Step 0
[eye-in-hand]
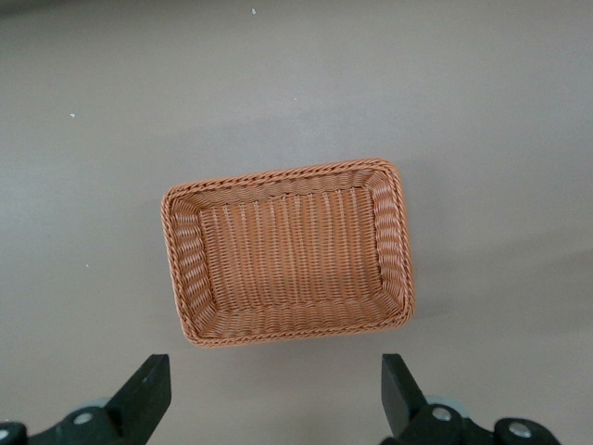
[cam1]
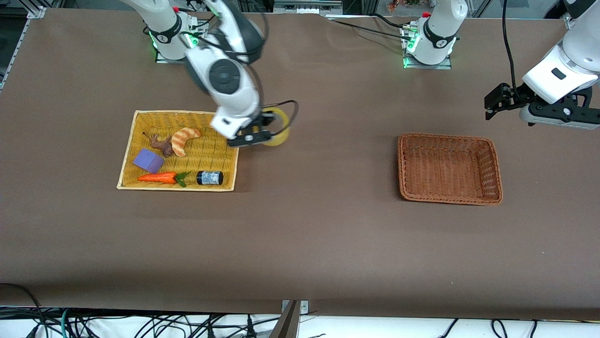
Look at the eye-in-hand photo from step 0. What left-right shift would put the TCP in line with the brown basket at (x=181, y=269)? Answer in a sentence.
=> The left/right displacement of the brown basket at (x=181, y=269) relative to the tool tip is 16 cm left.
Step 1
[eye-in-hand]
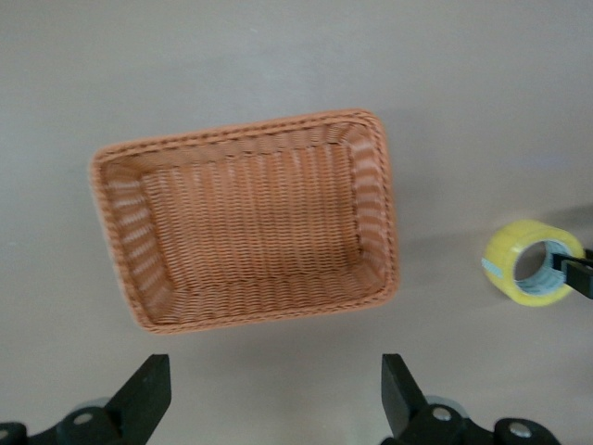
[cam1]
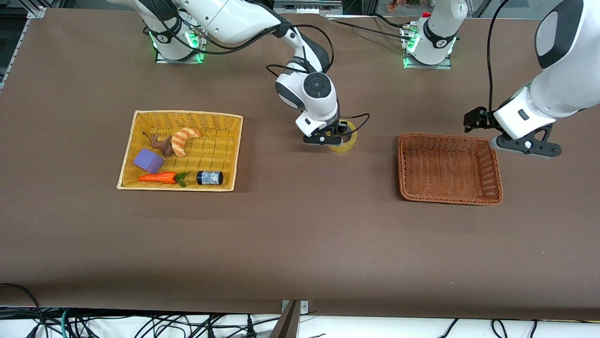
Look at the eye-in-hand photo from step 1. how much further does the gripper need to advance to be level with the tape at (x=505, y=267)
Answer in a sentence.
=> The approach-axis offset between the TCP and the tape at (x=505, y=267) is 31 cm.
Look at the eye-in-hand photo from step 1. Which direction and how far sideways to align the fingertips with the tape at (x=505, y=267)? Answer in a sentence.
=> The TCP must translate sideways to align with the tape at (x=505, y=267), by 28 cm right.
